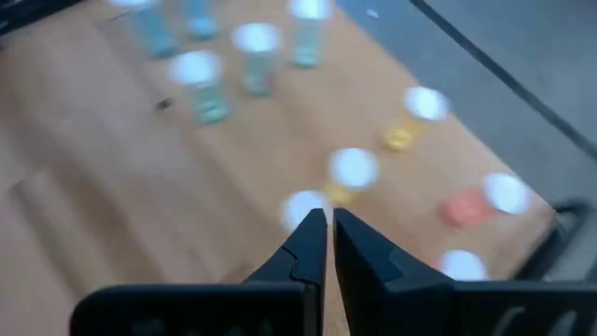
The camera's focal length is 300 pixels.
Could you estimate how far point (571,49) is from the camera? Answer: 1.74 meters
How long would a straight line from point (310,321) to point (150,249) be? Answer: 0.37 meters
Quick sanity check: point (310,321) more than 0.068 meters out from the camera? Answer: No
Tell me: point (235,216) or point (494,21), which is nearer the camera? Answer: Point (235,216)
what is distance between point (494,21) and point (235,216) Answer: 2.05 meters
